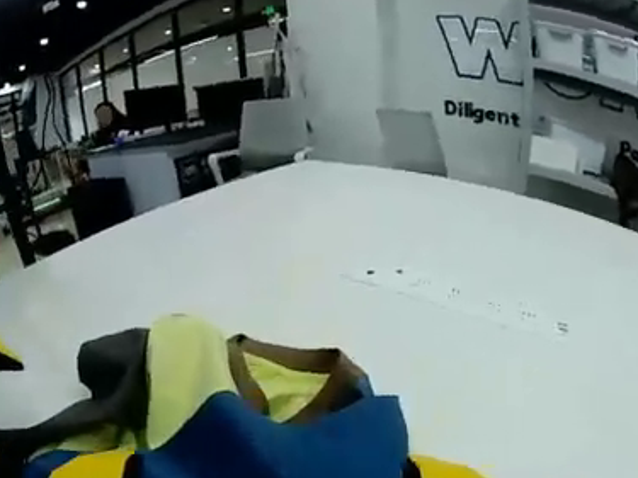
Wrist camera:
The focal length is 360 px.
> Of the two, point (444, 201) and point (203, 262), which one is farther back? Return JSON.
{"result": "point (444, 201)"}
> Measure the straight-line distance from point (189, 352) to point (444, 201). Report lengths in cm. Return JSON.
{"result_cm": 62}
> Please estimate how far point (130, 193) lies from point (101, 85). Report lengths in cm. Return JSON.
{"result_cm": 386}
